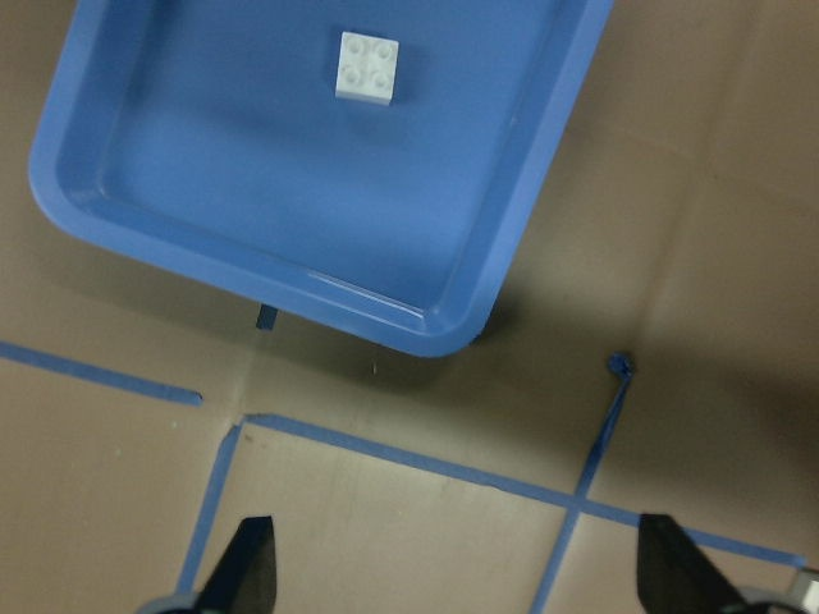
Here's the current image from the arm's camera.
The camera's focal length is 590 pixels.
### The block at <367, 58>, left or right of the fingertips, and how much (cm)? Roughly is fine.
left 4

### gripper-frame offset to the blue tray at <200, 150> (cm)? Roughly is fine.
left 14 / up 13 / forward 21

### To line the tool tip up with the block at <367, 58>, do you move up or down in the image?
up

### Say the depth of the block at <367, 58>. Measure in cm. Roughly is fine. Number only.
35

